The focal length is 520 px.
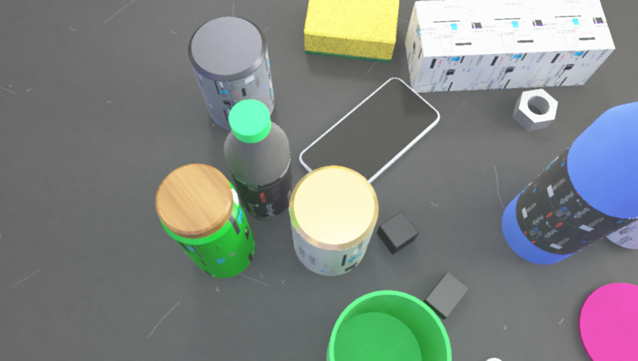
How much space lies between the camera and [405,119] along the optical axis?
0.574m

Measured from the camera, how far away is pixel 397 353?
0.486 m

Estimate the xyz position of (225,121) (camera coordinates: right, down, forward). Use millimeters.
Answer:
(-99, -63, 551)

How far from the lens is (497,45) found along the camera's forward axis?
1.762ft

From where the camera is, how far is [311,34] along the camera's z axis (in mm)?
579

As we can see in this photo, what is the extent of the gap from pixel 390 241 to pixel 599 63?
30.4cm

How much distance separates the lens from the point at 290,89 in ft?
1.958

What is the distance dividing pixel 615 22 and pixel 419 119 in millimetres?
289

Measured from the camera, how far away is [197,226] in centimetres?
37.6

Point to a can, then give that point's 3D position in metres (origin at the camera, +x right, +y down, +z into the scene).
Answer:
(332, 219), at (0.011, 0.032, 0.423)

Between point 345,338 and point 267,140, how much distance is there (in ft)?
0.689

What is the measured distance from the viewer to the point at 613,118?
35.8 cm

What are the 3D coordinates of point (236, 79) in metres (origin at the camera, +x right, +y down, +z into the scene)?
(-0.076, -0.093, 0.477)

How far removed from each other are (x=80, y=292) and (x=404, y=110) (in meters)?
0.385

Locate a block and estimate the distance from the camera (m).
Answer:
(445,295), 0.496 m

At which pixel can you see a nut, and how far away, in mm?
(540,103), 582 mm

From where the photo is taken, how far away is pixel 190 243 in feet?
1.284

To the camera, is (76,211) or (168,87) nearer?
(76,211)

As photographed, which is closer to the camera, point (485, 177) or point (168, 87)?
point (485, 177)

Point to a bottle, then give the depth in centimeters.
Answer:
[259,162], 41.4 centimeters
